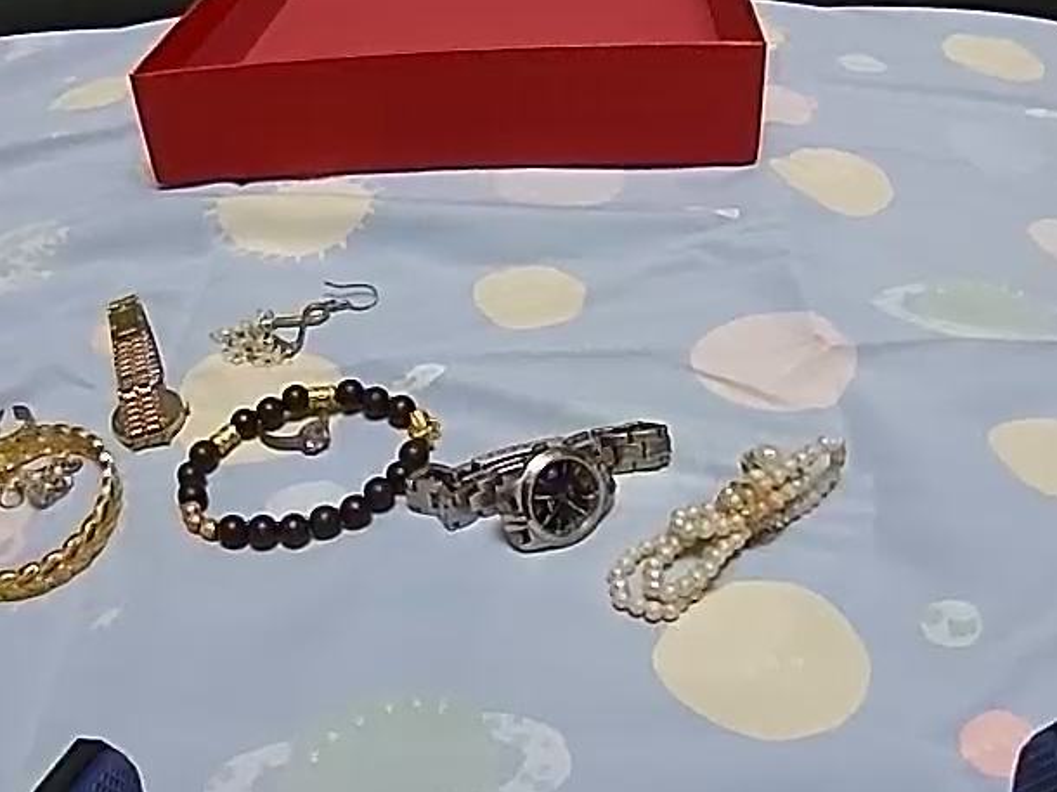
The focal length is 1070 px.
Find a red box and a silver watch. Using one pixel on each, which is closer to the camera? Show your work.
Red box: at (323, 32), depth ≈ 51.5 cm
Silver watch: at (544, 493), depth ≈ 25.9 cm
Depths: 25.9 < 51.5
Answer: silver watch
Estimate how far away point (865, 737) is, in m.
0.21
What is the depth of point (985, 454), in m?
0.27
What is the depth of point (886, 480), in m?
0.27
